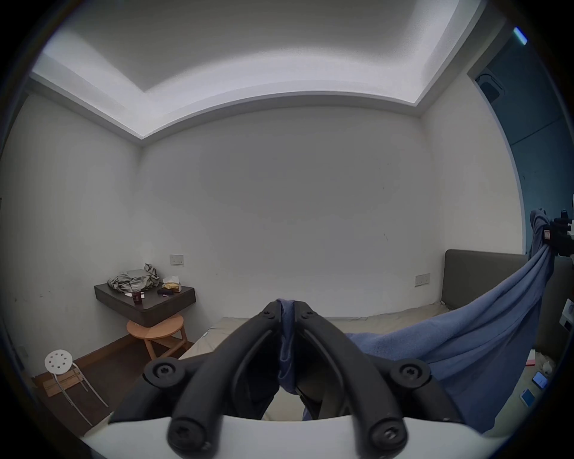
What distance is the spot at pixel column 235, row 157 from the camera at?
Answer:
about 1.33 metres
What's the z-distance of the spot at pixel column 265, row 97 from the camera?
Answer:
about 1.18 metres
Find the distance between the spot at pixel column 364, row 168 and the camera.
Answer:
about 1.22 metres
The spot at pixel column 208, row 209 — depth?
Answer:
about 1.34 metres
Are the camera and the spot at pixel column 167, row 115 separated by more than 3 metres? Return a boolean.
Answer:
false
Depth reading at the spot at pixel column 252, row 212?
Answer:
about 1.30 metres
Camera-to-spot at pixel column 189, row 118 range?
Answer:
about 1.26 metres
